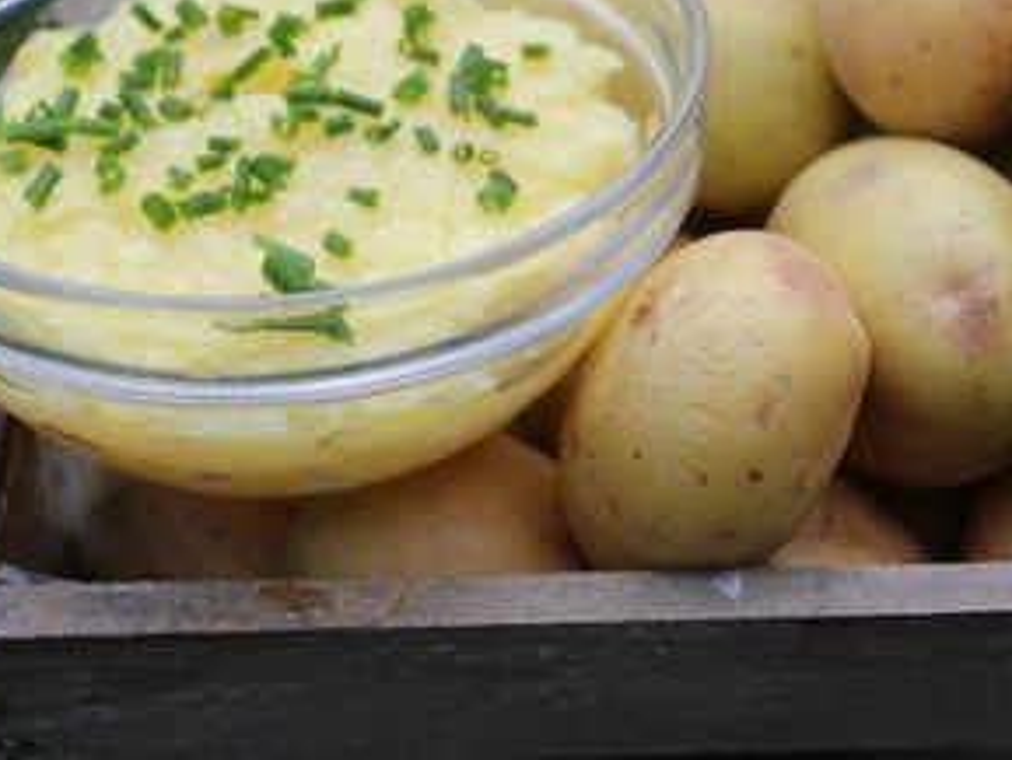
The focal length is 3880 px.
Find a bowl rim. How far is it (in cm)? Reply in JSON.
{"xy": [260, 302], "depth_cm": 64.4}
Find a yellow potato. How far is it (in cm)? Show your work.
Pixel: (940, 306)
Edge pixels: (880, 141), (996, 467)
Span in the image = √((996 − 880)² + (467 − 141)²) = 346 px
Real span ≈ 6.2 cm
Distance from the camera = focal length × real span / span in the image = 3880 × 6.2 / 346 = 69.5 cm
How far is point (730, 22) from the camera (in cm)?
75.1
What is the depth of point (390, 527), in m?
0.69
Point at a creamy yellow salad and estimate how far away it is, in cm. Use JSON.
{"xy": [278, 190], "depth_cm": 68.6}
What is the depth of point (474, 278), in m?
0.66
